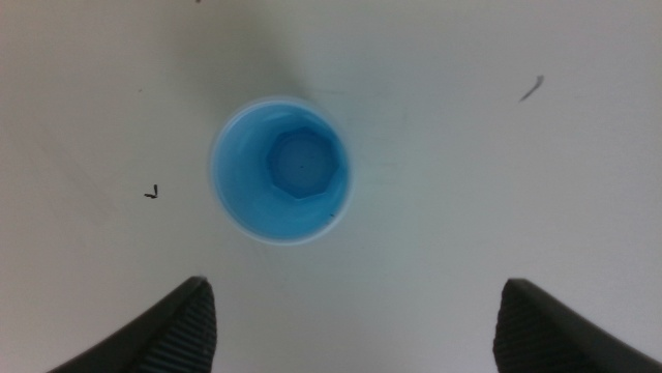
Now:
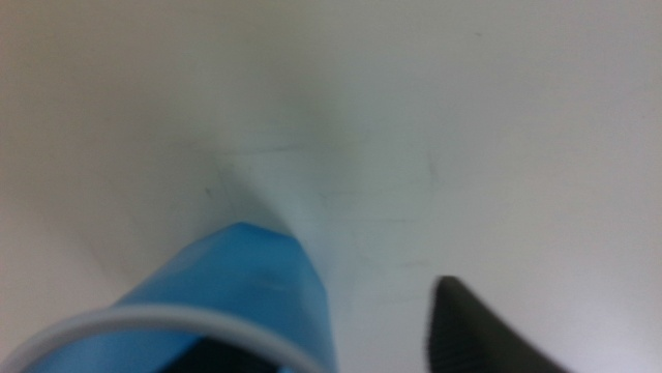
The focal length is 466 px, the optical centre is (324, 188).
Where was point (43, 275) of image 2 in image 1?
[207, 134]
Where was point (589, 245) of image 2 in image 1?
[475, 171]
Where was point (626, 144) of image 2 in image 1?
[499, 124]
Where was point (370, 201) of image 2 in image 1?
[374, 128]
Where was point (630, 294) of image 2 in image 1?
[494, 202]
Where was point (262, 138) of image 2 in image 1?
[330, 87]
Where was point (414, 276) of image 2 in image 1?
[388, 171]
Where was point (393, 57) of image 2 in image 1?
[397, 62]
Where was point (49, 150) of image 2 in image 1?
[230, 74]
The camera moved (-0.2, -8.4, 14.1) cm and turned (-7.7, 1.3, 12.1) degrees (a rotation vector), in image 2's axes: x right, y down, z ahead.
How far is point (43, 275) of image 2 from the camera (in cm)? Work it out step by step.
Same point in image 1: (207, 134)
Lens distortion: small
Corrected for the turn = (207, 134) rotated by (7.7, -1.3, -12.1) degrees = (177, 97)
Disparity in y = 97 - 275 = -178 px
Pixels from centre = 97 - 188 = -91 px
Depth = (focal length * move down - pixels from centre * move ahead) / disparity = (466 * (-8.4) - (-91) * 14.1) / (-178) = (-3914.4 - (-1283.1)) / (-178) = -2631.3 / (-178) = 14.8 cm
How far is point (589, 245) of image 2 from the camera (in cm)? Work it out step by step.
Same point in image 1: (475, 171)
Lens distortion: small
Corrected for the turn = (475, 171) rotated by (7.7, -1.3, -12.1) degrees = (453, 78)
Disparity in y = 78 - 245 = -167 px
Pixels from centre = 78 - 188 = -110 px
Depth = (focal length * move down - pixels from centre * move ahead) / disparity = (466 * (-8.4) - (-110) * 14.1) / (-167) = (-3914.4 - (-1551)) / (-167) = -2363.4 / (-167) = 14.2 cm
